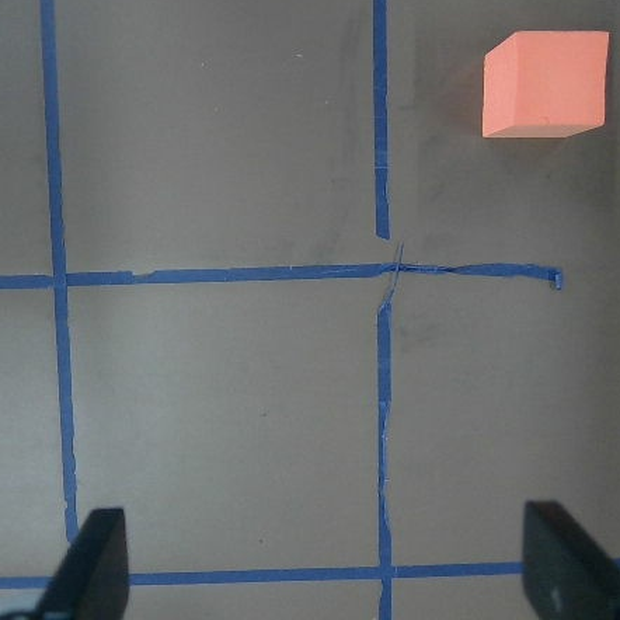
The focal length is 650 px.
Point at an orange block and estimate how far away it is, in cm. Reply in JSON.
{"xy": [543, 82], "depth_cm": 41.9}
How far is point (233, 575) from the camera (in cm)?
50.8
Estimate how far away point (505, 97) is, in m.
0.435
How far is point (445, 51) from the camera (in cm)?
47.4
